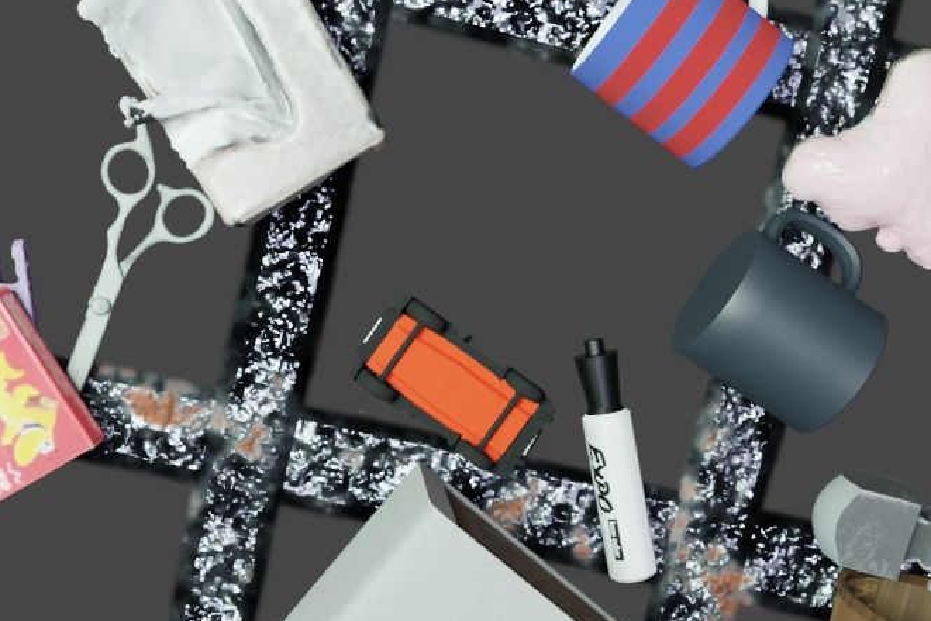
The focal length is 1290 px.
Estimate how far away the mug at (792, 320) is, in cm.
64.5
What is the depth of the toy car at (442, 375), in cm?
64.0
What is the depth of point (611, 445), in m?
0.652
